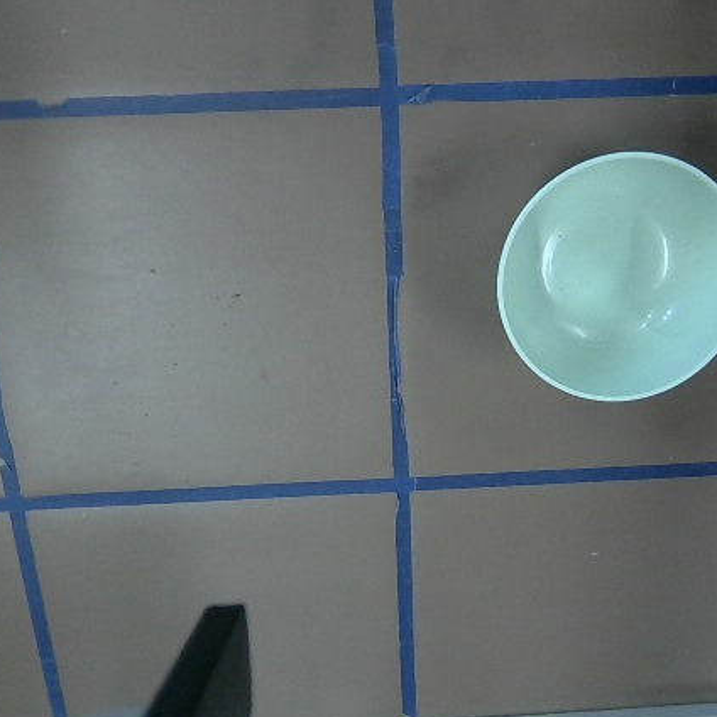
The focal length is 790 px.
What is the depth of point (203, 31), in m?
0.423
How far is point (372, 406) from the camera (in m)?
0.493
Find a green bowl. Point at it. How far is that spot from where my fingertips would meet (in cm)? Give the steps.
Where the fingertips would meet: pixel (482, 618), depth ~ 16.0 cm
Green bowl: pixel (626, 259), depth ~ 46.4 cm
Ahead = object depth - fingertip depth = 46.4 - 16.0 = 30.4 cm
Right of the fingertips ~ 10.7 cm
Down from the fingertips ~ -10.2 cm
Distance = sqrt(ahead**2 + right**2 + down**2) = sqrt(30.4**2 + 10.7**2 + (-10.2)**2) = 33.8 cm
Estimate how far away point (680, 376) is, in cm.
43.9
